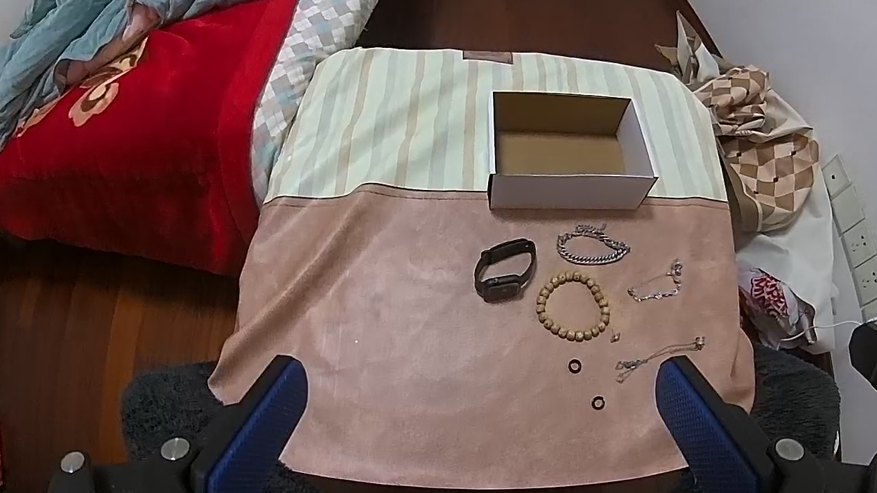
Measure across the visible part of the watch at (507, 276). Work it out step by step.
Actual span ≈ 6.0 cm
Edge pixels: (499, 244), (513, 298)
Span in pixels = √((513 - 499)² + (298 - 244)²) = 56 px
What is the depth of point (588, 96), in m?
0.476
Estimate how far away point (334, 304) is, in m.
0.422
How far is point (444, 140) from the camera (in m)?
0.514
